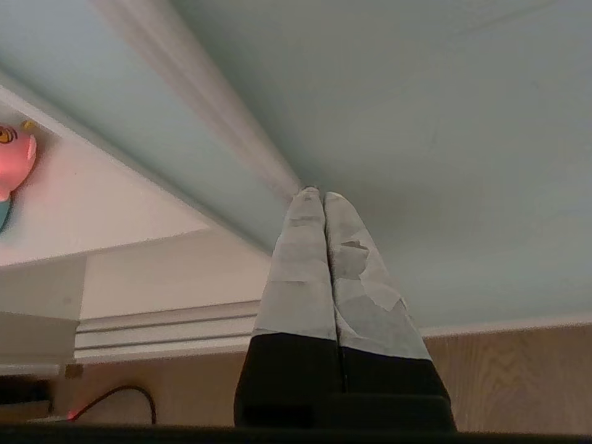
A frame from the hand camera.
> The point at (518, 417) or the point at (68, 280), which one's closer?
That would be the point at (518, 417).
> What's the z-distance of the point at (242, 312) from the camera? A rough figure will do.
It's about 911 mm away.
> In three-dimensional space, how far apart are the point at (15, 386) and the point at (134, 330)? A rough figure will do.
That's roughly 374 mm.
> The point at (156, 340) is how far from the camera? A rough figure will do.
That's 950 mm.
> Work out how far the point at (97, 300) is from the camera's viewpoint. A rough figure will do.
About 1026 mm from the camera.
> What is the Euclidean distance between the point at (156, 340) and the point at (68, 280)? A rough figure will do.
About 283 mm.
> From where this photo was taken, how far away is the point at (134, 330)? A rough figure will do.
About 976 mm.
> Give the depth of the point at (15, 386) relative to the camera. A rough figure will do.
The camera is 1009 mm from the point at (15, 386).
